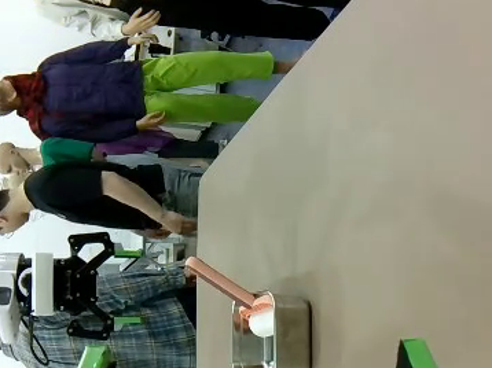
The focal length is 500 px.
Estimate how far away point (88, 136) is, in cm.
258.2
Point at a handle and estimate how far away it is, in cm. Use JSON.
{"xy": [208, 273], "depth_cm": 66.4}
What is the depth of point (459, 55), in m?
0.40
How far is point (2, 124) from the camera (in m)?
4.70
